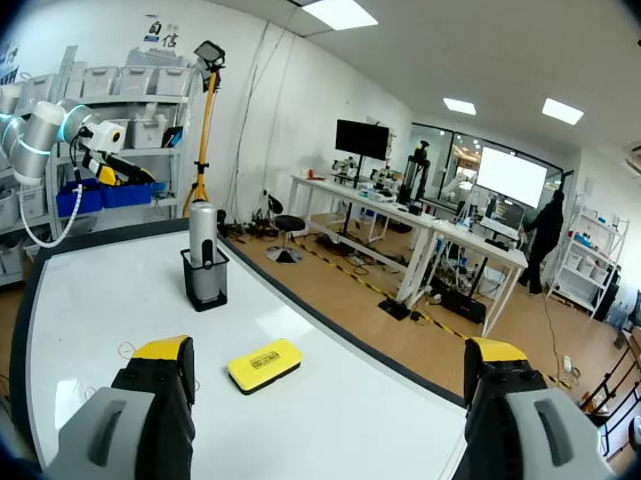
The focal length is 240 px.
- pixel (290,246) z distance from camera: 2.65 meters
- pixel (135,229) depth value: 0.63 meters
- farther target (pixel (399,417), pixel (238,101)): Pixel (238,101)
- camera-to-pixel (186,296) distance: 0.43 meters
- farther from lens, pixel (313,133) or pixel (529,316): Pixel (313,133)
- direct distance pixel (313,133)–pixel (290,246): 1.72 meters
